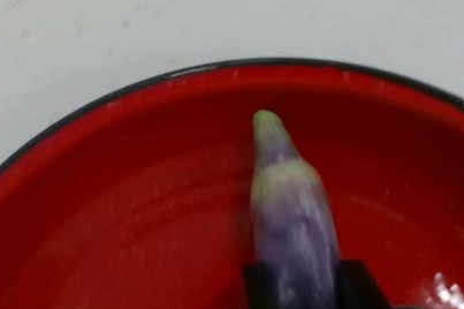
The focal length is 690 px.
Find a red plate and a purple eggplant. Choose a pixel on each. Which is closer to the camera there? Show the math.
Red plate: pixel (107, 236), depth: about 25.0 cm
Purple eggplant: pixel (297, 245), depth: about 19.2 cm
Depths: 19.2 < 25.0
Closer: purple eggplant
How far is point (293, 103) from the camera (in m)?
0.223
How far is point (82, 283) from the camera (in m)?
0.249
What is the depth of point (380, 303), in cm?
16.6
